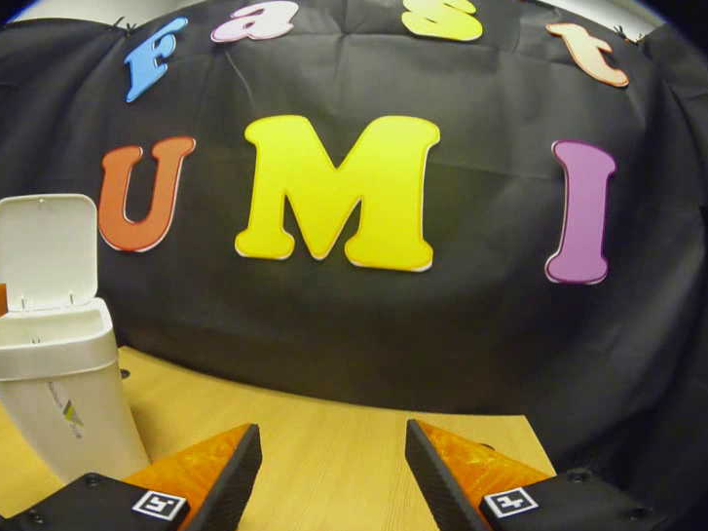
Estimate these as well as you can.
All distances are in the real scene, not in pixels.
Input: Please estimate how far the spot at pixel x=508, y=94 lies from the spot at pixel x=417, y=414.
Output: 75.7 cm
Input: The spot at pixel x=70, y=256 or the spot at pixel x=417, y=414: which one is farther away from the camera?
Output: The spot at pixel x=417, y=414
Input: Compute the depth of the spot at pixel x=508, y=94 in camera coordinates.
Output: 45.1 cm
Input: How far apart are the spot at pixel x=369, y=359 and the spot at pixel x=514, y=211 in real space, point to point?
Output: 38.8 cm
